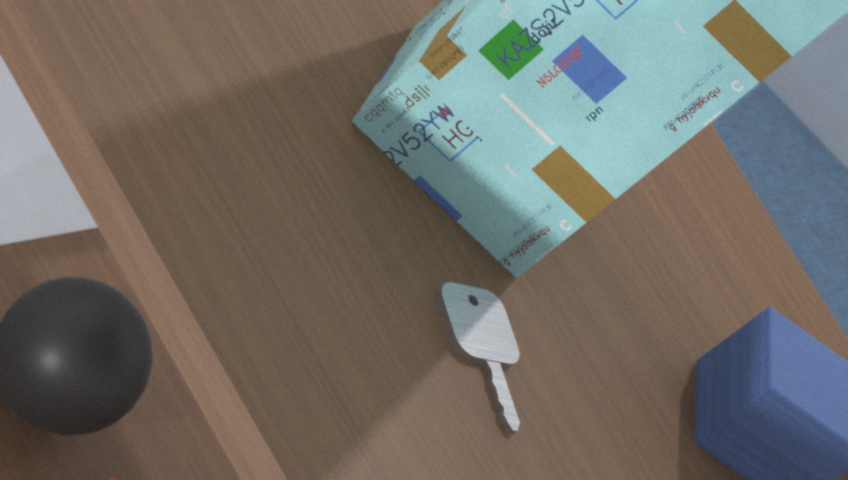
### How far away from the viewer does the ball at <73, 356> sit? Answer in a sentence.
It's about 971 mm away.

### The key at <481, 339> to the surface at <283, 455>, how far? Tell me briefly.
About 102 mm apart.

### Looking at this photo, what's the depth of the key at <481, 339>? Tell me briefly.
Estimated at 798 mm.

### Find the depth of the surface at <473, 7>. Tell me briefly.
797 mm, roughly.

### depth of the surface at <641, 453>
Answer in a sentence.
It's roughly 826 mm from the lens.

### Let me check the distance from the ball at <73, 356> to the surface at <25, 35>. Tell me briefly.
Approximately 245 mm.

